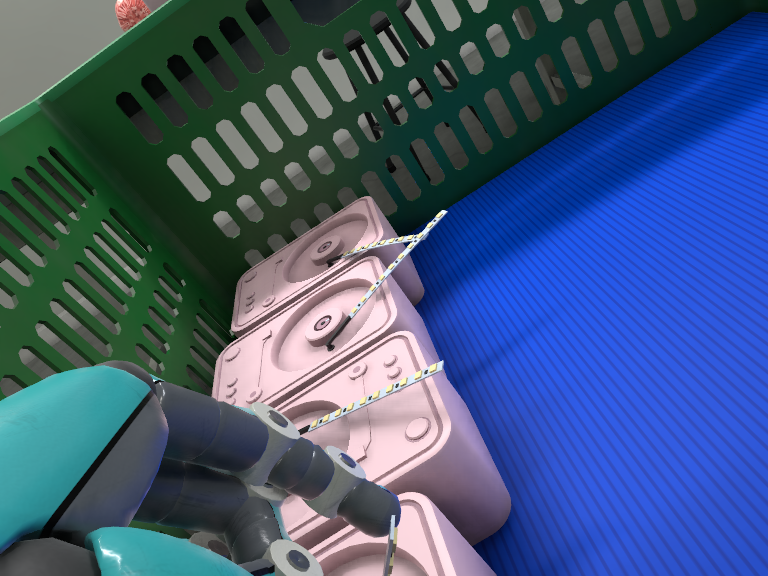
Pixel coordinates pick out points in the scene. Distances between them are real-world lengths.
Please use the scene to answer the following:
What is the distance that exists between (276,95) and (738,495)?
2.665m

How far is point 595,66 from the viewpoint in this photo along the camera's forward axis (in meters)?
0.439

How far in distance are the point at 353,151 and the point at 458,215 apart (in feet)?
7.266

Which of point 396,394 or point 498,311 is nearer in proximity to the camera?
point 396,394

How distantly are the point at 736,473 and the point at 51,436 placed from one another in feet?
0.693

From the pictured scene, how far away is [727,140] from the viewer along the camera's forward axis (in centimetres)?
34.0

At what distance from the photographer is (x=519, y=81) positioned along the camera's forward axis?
7.063ft

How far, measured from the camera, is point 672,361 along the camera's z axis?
25.1 cm

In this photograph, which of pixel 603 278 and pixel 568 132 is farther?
pixel 568 132

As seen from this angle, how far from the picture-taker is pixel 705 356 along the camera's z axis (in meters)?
0.245

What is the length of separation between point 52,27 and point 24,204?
2.501m

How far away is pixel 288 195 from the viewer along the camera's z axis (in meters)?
0.446

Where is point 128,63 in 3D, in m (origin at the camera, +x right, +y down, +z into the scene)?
(-0.163, -0.143, 0.396)

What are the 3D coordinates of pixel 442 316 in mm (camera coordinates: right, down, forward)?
(34, 17, 363)

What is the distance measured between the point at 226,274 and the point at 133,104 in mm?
135

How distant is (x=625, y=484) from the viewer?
0.223 m

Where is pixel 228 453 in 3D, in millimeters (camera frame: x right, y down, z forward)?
(-24, 26, 98)

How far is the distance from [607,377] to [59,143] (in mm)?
350

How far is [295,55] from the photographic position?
1.338 feet

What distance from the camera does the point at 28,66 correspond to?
240.2 cm

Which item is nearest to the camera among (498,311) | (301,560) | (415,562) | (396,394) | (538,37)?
(301,560)

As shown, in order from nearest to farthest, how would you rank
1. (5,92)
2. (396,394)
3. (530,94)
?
(396,394) → (530,94) → (5,92)
